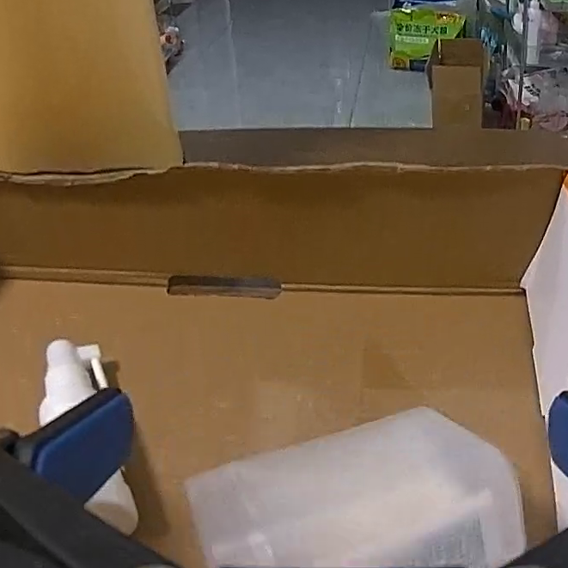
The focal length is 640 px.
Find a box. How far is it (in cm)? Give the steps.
Position in the image: (458, 64)
Edge pixels: (429, 83), (484, 83)
Apparent size = 484 − 429 = 55 px
True size ≈ 17.4 cm
Depth = focal length × true size / apparent size = 640 × 17.4 / 55 = 202.5 cm
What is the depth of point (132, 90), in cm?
36.0
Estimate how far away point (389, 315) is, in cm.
29.5
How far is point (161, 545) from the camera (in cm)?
20.2
